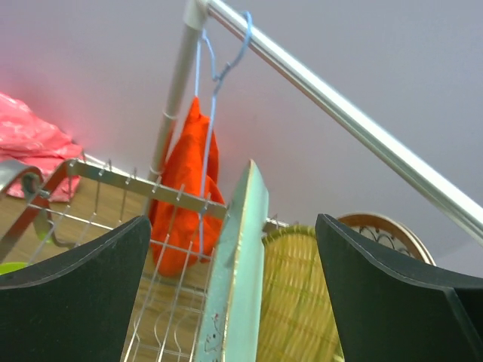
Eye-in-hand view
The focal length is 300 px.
> Is it a move to the right to line the TCP up with the woven-yellow plate at pixel (297, 322)? Answer yes or no.
yes
